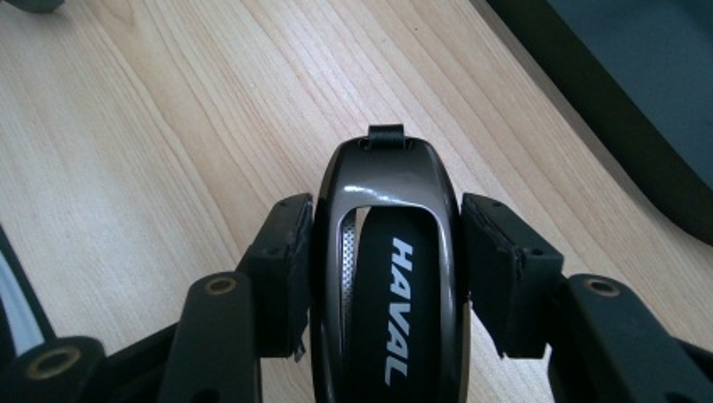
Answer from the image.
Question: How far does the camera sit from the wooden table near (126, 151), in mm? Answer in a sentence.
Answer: The wooden table near (126, 151) appears at a camera distance of 178 millimeters.

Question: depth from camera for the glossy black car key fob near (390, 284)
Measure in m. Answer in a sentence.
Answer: The depth of the glossy black car key fob near (390, 284) is 0.082 meters.

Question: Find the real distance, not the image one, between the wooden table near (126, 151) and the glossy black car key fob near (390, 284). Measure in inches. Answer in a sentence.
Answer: The wooden table near (126, 151) and the glossy black car key fob near (390, 284) are 6.3 inches apart.

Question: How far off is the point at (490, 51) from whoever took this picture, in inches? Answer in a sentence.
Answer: Seen from the camera, the point at (490, 51) lies at a depth of 7.5 inches.

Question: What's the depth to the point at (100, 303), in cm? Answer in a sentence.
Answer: Measured from the camera, the point at (100, 303) is 16.7 centimeters away.

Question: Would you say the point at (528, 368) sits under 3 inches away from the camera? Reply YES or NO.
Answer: NO.

